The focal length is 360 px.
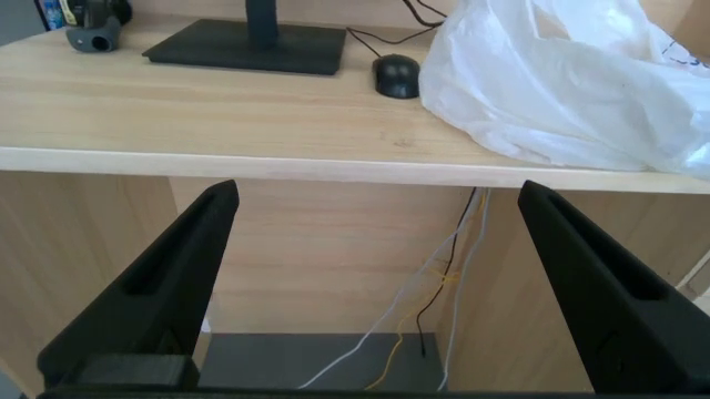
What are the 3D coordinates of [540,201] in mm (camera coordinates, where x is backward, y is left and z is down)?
(-118, -63, -1)

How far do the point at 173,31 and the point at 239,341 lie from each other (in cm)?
91.7

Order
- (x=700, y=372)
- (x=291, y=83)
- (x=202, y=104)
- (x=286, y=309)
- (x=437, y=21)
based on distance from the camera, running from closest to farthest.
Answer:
(x=700, y=372) < (x=202, y=104) < (x=291, y=83) < (x=437, y=21) < (x=286, y=309)

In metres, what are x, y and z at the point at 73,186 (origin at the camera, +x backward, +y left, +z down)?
(-0.513, 0.404, -0.024)

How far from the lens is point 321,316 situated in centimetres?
111.4

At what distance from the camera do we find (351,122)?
334 mm

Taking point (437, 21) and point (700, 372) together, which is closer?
point (700, 372)

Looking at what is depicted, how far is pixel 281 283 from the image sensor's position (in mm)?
1019

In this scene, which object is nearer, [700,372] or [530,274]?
[700,372]

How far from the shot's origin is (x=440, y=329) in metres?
1.11

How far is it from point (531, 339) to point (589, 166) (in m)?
0.51

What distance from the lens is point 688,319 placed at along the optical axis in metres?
0.07

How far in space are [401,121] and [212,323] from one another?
1028 mm

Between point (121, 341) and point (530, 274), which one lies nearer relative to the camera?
point (121, 341)

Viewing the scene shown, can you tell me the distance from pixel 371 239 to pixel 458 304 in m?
0.32

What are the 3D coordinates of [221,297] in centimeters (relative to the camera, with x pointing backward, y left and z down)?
(-104.8, 38.6, 27.7)

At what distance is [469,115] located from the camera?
0.32m

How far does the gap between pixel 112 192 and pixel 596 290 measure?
2.295ft

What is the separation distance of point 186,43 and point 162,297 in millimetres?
470

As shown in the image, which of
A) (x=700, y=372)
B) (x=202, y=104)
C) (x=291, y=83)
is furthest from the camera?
(x=291, y=83)

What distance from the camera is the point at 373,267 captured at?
3.256 feet

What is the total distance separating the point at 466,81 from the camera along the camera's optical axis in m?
0.31

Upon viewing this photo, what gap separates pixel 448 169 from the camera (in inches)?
11.25
